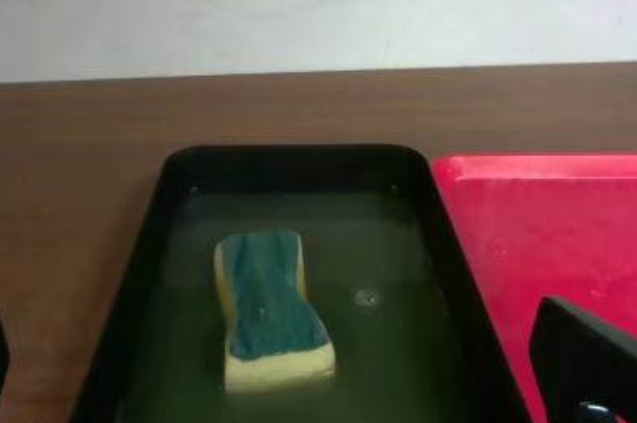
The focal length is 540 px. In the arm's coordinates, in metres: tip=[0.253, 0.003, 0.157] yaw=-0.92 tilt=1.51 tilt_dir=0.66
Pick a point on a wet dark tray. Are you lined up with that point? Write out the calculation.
Wet dark tray: at (422, 382)
Spot straight below the gripper: below the image
Error right in the image: about 0.072 m
Error up in the image: about 0.107 m
Image right, in the arm's axes = (cos(yaw), sin(yaw)) = (cos(-0.92), sin(-0.92)) = (0.606, -0.796)
Image up, in the arm's axes = (-sin(yaw), cos(yaw)) = (0.796, 0.606)
Move = error right * image right + error up * image up = 0.072 * (0.606, -0.796) + 0.107 * (0.796, 0.606) = (0.129, 0.008) m
New position = tip + move = (0.253, 0.003) + (0.129, 0.008) = (0.382, 0.011) m
Distance to move = sqrt(0.129^2 + 0.008^2) = 0.129 m
Lined up (within 0.02 m)? 0.129 >= 0.02, so no
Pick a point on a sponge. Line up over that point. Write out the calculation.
Sponge: at (279, 354)
Spot straight below the gripper: below the image
Error right in the image: about 0.001 m
Error up in the image: about 0.106 m
Image right, in the arm's axes = (cos(yaw), sin(yaw)) = (cos(-0.92), sin(-0.92)) = (0.606, -0.796)
Image up, in the arm's axes = (-sin(yaw), cos(yaw)) = (0.796, 0.606)
Move = error right * image right + error up * image up = 0.001 * (0.606, -0.796) + 0.106 * (0.796, 0.606) = (0.085, 0.063) m
New position = tip + move = (0.253, 0.003) + (0.085, 0.063) = (0.338, 0.066) m
Distance to move = sqrt(0.085^2 + 0.063^2) = 0.106 m
Lined up before moving (within 0.02 m)? 0.106 >= 0.02, so no
